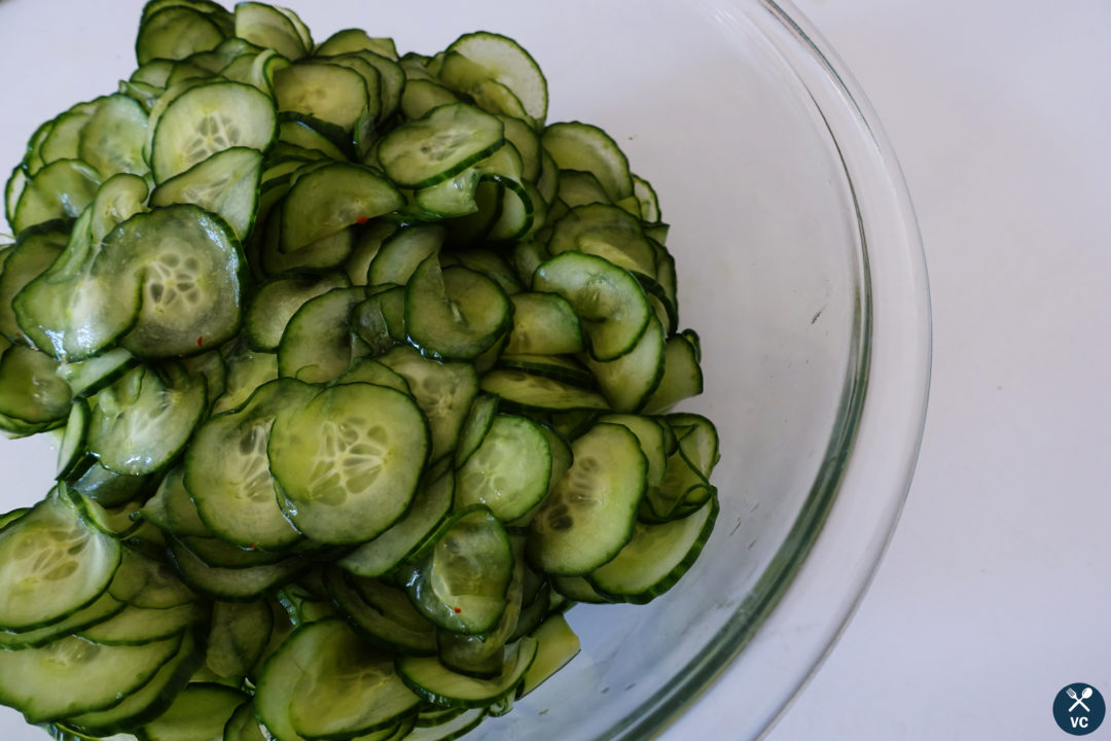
The actual length of the sliced cucumber seen at (245, 467) is close to 4 cm.
In this image, the depth of the sliced cucumber seen at (245, 467) is roughly 26 cm.
